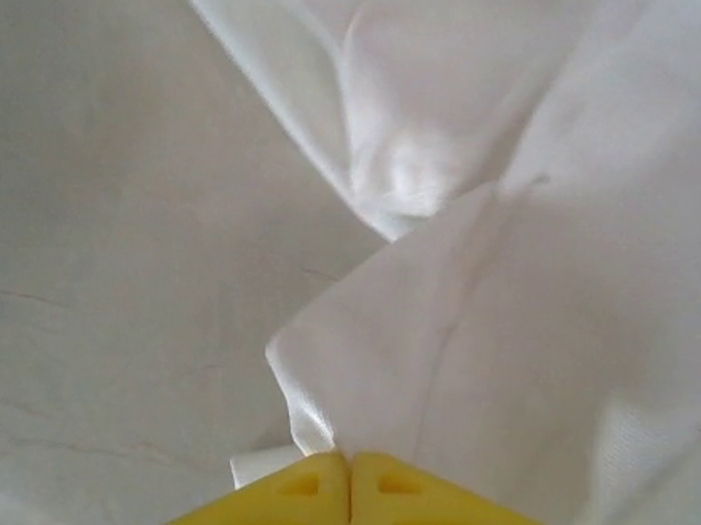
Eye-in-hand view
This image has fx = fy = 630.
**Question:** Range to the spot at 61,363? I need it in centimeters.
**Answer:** 14.9

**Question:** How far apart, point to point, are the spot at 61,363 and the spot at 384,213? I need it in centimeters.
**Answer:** 8.5

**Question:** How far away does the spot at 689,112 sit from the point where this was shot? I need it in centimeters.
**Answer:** 12.8

